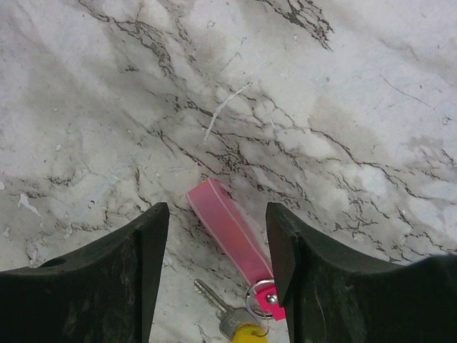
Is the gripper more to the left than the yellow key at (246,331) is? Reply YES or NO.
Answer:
YES
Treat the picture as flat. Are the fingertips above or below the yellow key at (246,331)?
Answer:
above
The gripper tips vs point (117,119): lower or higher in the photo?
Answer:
lower
